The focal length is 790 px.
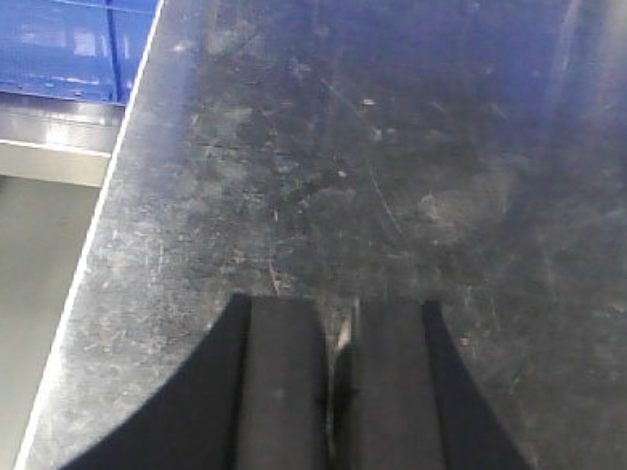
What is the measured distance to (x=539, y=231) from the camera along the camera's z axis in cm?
30.2

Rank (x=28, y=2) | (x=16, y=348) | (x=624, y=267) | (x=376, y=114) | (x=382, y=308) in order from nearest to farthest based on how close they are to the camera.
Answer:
(x=382, y=308)
(x=624, y=267)
(x=376, y=114)
(x=28, y=2)
(x=16, y=348)

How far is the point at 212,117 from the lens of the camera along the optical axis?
31.6 centimetres

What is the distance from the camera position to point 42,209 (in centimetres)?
126.7

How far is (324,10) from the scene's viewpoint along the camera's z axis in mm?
359

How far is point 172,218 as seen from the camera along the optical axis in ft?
0.942

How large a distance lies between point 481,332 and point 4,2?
612mm

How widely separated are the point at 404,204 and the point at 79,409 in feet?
0.446

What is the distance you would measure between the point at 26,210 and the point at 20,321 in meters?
0.196

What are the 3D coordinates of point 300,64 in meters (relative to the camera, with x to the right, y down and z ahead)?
(-0.005, -0.073, 0.338)

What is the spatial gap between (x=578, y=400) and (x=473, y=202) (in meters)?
0.081

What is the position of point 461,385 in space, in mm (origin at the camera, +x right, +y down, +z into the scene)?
(18, 18, 97)

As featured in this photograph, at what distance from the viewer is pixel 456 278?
0.287 metres

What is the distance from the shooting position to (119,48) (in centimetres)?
76.9

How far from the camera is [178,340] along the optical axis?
26.2 centimetres

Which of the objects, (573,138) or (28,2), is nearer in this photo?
(573,138)

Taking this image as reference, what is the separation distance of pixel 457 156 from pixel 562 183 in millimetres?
42

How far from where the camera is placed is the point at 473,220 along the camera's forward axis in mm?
302

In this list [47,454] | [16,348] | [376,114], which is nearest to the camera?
[47,454]

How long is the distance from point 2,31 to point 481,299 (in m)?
0.631

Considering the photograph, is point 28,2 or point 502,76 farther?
point 28,2

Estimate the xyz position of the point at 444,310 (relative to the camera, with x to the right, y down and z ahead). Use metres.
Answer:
(0.045, 0.026, 0.277)

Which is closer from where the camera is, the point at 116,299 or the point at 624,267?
the point at 116,299
